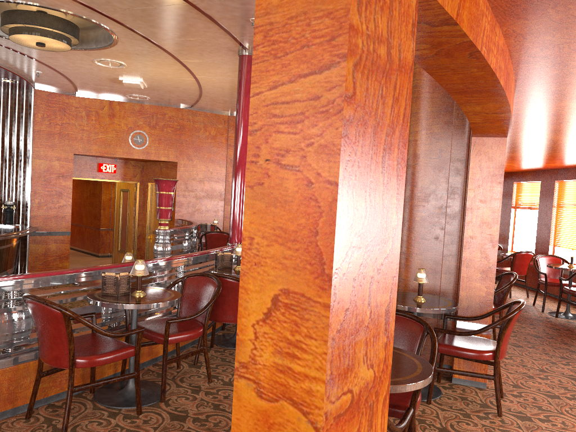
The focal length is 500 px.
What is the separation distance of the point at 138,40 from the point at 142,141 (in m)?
4.38

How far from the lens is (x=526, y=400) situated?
153 inches

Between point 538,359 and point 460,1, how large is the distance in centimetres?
447

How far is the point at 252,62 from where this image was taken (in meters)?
1.19

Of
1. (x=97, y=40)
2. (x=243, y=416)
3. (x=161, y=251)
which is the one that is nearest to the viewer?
(x=243, y=416)

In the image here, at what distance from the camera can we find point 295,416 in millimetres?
1121

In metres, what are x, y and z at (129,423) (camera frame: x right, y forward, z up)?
(-0.99, 3.12, -1.25)

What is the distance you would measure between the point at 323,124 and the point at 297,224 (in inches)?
9.0

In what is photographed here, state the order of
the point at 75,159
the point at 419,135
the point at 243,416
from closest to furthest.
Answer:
the point at 243,416, the point at 419,135, the point at 75,159

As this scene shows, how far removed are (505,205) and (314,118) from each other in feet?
33.8

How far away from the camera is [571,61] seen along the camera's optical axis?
2.53 metres

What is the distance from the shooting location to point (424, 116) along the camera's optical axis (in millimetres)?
4514

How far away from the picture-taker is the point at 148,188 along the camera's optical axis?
11154mm

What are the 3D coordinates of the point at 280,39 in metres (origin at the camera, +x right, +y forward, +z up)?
(-0.02, 1.14, 0.42)

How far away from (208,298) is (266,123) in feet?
9.51

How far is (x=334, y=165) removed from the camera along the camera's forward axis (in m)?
1.06

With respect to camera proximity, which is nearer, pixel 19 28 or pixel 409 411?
pixel 409 411

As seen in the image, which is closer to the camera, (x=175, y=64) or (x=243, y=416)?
(x=243, y=416)

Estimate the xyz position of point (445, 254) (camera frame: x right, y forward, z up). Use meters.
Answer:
(1.41, 4.49, -0.28)

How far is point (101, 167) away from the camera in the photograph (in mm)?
10517

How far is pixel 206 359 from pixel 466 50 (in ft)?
9.56

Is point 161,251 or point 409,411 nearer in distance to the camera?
point 409,411

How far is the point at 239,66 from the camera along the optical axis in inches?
238
